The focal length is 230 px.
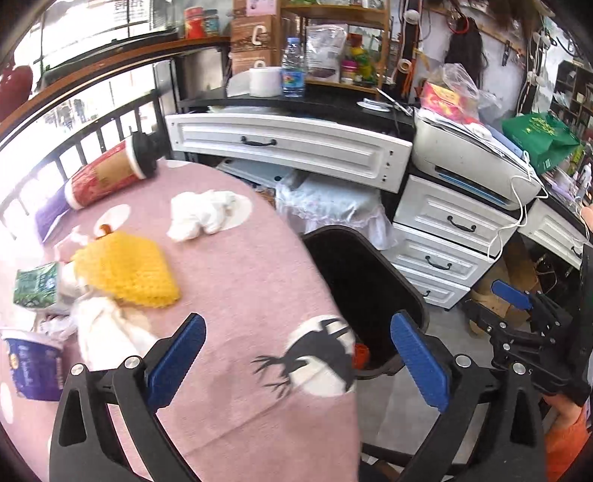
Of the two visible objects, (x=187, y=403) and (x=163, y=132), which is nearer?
(x=187, y=403)

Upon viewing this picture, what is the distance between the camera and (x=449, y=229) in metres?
0.610

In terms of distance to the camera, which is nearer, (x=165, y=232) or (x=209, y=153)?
(x=165, y=232)

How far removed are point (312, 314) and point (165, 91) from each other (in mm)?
1438

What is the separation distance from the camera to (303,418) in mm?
125

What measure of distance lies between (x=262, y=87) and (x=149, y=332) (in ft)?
2.206

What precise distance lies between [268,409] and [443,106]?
704 millimetres

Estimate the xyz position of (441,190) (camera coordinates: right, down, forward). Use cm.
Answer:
(40.1, -14.2, 54.1)

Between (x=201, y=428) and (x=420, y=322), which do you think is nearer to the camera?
(x=201, y=428)

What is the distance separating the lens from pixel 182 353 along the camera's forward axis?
3.18 inches

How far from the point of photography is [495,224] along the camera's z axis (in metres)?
0.514

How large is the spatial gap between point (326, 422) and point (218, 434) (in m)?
0.077

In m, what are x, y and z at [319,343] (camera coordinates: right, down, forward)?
(0.018, 0.078, 0.164)

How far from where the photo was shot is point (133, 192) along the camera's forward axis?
1.003 ft

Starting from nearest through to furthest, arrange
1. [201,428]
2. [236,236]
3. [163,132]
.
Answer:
1. [201,428]
2. [236,236]
3. [163,132]

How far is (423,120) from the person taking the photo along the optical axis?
1.426ft

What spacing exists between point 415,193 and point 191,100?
2.638 feet

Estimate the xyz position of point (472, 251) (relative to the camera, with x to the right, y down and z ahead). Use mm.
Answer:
(592, 31, 615)

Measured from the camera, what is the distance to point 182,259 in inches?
8.57

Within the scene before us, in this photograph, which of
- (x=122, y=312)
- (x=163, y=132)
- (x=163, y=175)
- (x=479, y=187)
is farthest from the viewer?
(x=163, y=132)

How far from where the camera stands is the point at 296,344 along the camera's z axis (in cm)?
16.3

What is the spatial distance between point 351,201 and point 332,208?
6.3 centimetres

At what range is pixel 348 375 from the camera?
148 millimetres
